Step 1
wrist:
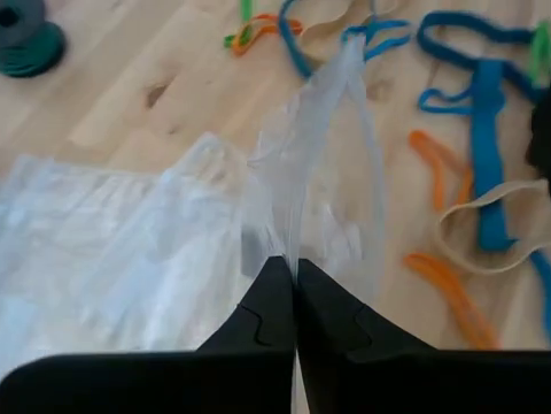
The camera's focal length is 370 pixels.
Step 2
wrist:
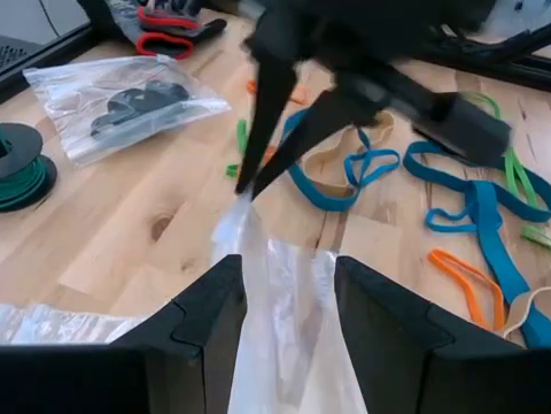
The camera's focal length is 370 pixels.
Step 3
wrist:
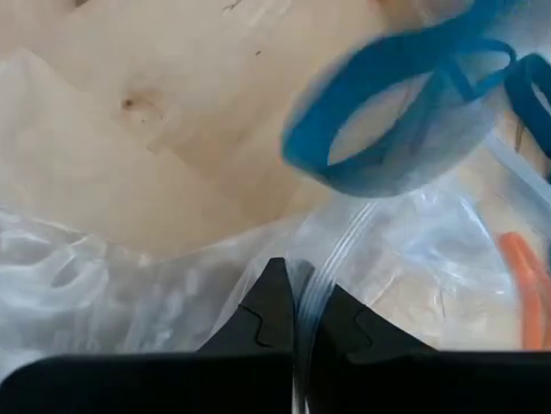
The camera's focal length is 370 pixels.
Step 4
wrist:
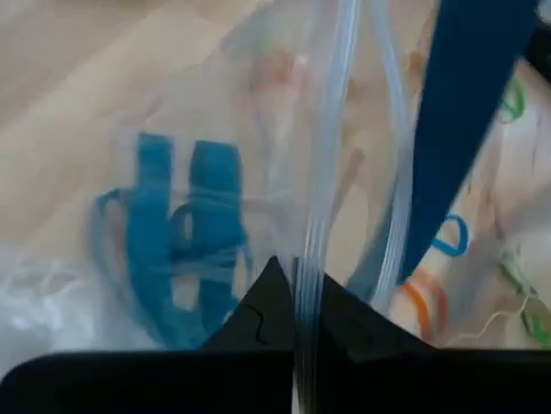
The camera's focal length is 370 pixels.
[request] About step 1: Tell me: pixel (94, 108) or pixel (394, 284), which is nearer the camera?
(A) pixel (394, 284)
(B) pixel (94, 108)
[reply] A
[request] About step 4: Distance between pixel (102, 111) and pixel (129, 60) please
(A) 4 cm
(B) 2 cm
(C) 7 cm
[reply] A
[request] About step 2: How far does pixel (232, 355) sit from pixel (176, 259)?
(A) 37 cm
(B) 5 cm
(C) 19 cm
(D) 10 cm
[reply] C
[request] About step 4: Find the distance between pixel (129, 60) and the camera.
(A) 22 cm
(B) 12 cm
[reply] A
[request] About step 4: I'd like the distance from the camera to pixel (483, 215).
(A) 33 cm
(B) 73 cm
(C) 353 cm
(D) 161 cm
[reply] A
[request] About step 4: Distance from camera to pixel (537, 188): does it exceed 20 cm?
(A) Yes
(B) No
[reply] A
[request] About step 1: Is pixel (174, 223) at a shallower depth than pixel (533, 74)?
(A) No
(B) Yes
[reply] B
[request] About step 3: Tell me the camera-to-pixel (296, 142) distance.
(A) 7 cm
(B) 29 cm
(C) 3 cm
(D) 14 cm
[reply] D
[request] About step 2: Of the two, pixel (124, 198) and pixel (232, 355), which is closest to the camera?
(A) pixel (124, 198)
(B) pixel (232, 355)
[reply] B
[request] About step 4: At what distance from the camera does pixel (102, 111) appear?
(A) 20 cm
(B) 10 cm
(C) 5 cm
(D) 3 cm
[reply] A
